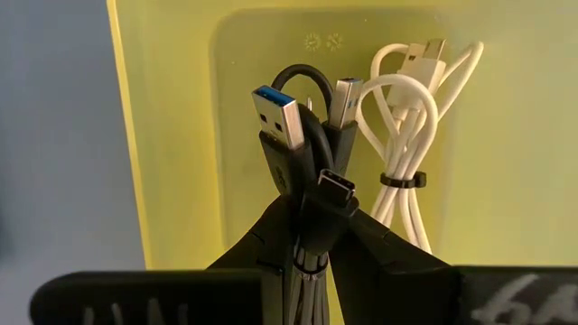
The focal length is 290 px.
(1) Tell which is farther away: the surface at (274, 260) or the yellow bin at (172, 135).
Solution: Looks like the yellow bin at (172, 135).
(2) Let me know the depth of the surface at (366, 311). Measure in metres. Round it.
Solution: The camera is 0.07 metres from the surface at (366, 311).
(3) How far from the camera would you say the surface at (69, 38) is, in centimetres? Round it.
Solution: Close to 12 centimetres.
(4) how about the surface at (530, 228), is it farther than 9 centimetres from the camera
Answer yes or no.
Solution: Yes
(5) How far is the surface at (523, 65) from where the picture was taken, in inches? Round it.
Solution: Estimated at 5 inches.
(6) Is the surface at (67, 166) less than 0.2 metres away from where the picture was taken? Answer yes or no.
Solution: Yes
